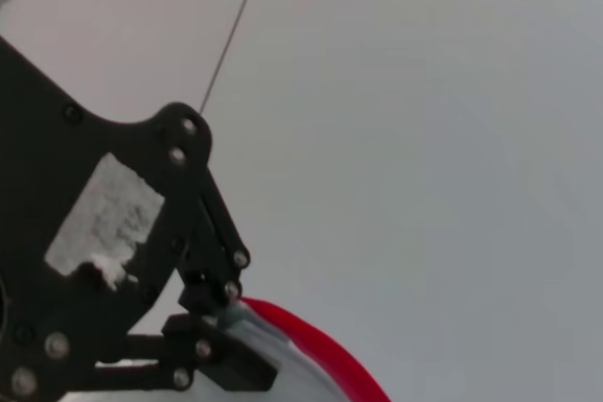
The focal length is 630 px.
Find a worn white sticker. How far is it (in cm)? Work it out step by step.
Pixel: (103, 227)
Opposite edges: (73, 206), (139, 245)
Size in pixels = sqrt((139 - 73)^2 + (245 - 206)^2) = 77 px
Actual size: about 1.4 cm
Depth = focal length * actual size / size in pixels = 630 * 1.4 / 77 = 11.5 cm
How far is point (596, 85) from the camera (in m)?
0.33
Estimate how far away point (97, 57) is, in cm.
50.2
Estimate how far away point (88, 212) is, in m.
0.11
